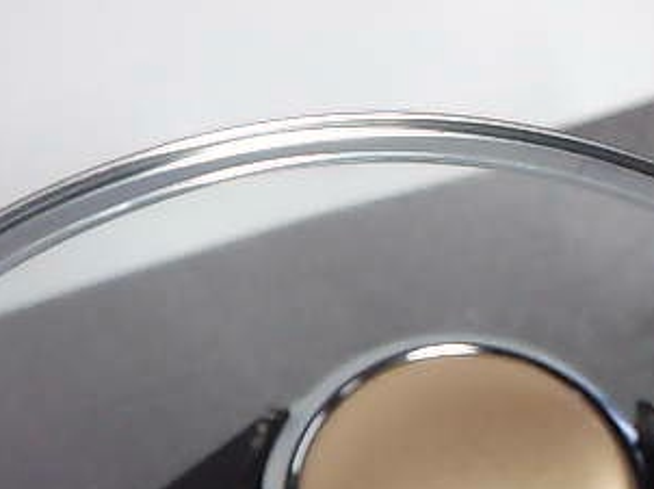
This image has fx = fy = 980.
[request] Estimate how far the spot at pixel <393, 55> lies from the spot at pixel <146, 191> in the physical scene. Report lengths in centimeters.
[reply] About 67.9 cm
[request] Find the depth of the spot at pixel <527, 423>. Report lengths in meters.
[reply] About 0.104 m
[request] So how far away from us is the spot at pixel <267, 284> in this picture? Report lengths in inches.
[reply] About 29.2 in
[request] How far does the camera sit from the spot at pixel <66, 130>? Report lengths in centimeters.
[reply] About 75.9 cm
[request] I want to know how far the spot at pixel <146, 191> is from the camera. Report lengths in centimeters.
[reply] About 21.4 cm
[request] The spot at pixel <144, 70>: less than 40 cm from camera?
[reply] No
